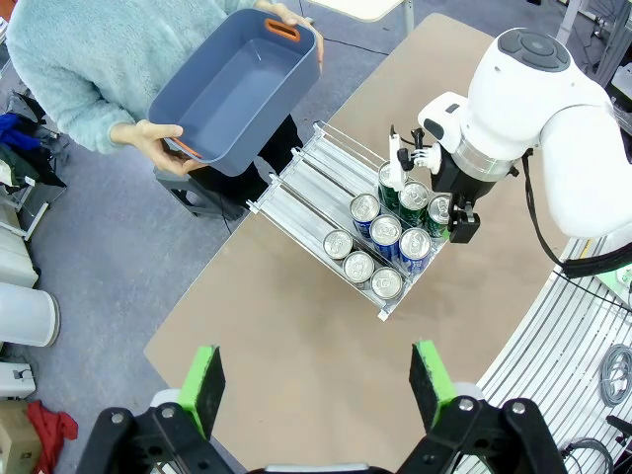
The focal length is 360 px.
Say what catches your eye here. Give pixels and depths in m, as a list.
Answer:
- bin (233, 84): 0.638 m
- dispenser (300, 190): 0.766 m

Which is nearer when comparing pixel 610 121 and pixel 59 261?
pixel 610 121

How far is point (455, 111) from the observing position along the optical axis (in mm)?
377

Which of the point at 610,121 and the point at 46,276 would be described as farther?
the point at 46,276

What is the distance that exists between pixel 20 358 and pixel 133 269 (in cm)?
138.8

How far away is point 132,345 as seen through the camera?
68.36 inches

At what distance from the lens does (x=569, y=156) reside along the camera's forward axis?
0.235 m

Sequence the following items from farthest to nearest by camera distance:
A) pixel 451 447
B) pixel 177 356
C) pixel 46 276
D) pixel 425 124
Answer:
1. pixel 46 276
2. pixel 177 356
3. pixel 425 124
4. pixel 451 447

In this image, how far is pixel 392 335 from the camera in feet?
2.141

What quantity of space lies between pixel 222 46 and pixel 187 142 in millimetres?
200

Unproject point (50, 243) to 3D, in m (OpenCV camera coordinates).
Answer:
(-1.957, 0.029, 2.096)

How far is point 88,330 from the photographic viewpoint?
1825 millimetres

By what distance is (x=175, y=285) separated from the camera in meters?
1.778

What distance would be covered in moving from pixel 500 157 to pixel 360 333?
1.441 ft

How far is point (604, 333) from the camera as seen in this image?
650mm

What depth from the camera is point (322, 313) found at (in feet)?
2.275

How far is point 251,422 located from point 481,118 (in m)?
0.681

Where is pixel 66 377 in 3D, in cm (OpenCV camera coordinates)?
(-163.0, 89.9, 177.9)
